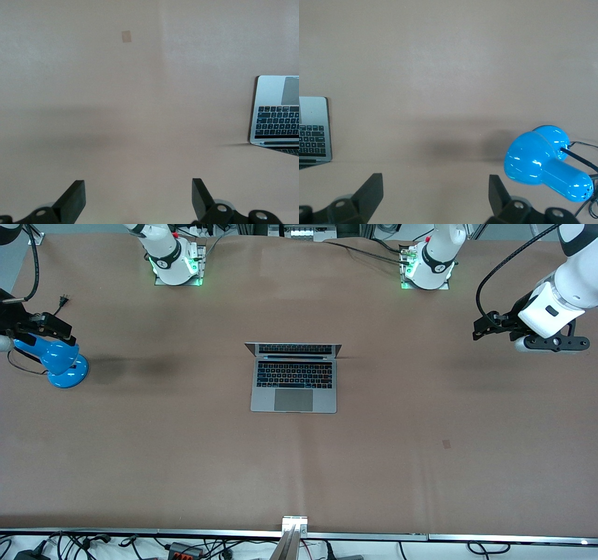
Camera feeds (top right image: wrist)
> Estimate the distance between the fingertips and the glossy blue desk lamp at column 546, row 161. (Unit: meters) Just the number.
0.258
